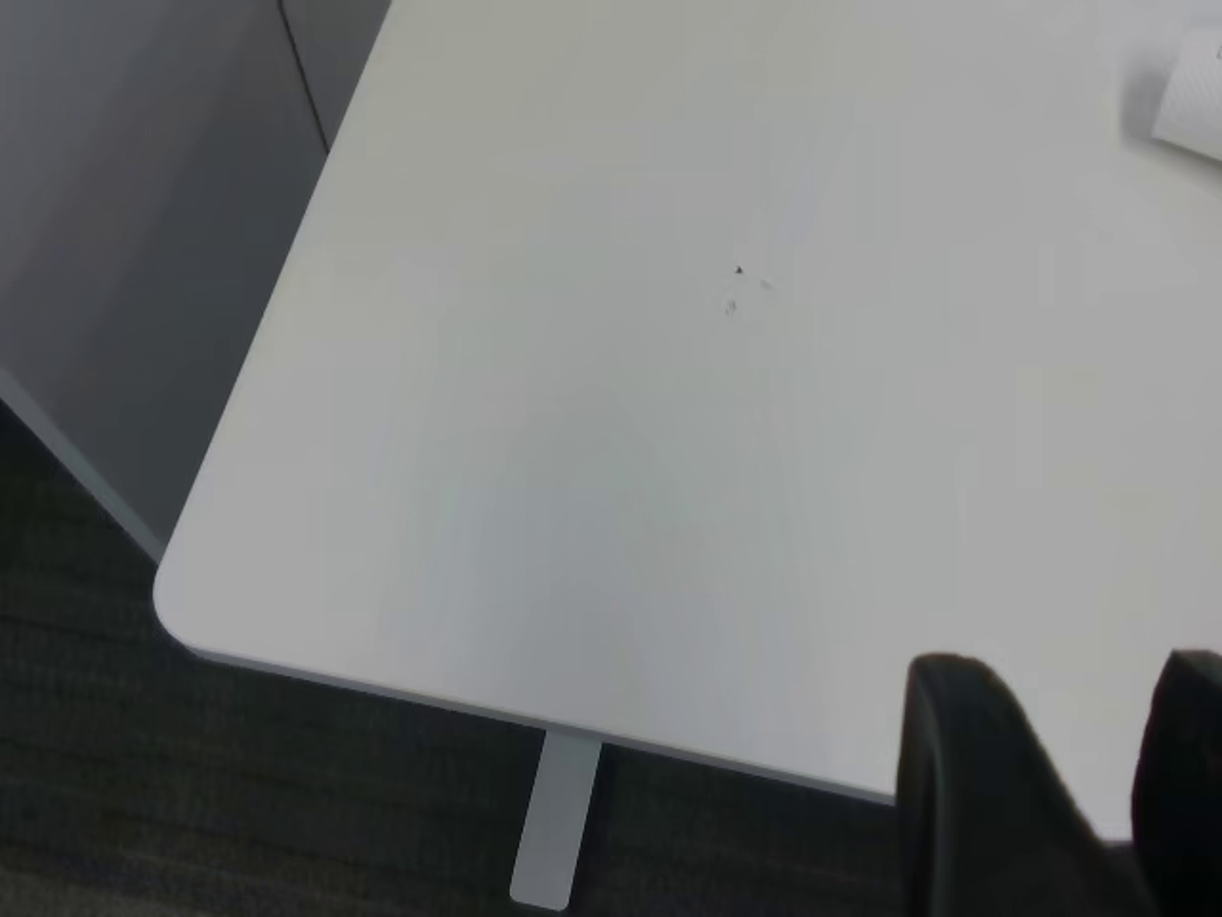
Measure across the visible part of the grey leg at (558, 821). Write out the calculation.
Actual span ≈ 6.0 cm
Edges: (528, 815), (582, 827)
Span in pixels = √((582 - 528)² + (827 - 815)²) = 55 px
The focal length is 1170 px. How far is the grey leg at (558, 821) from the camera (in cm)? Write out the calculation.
Distance = focal length · actual span / span in pixels = 1170 · 6.0 / 55 = 127.6 cm
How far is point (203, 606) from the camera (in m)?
0.498
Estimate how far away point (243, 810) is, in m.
1.311
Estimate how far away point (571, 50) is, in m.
0.630
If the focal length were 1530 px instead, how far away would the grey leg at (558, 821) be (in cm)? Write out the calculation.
Distance = focal length · actual span / span in pixels = 1530 · 6.0 / 55 = 166.9 cm
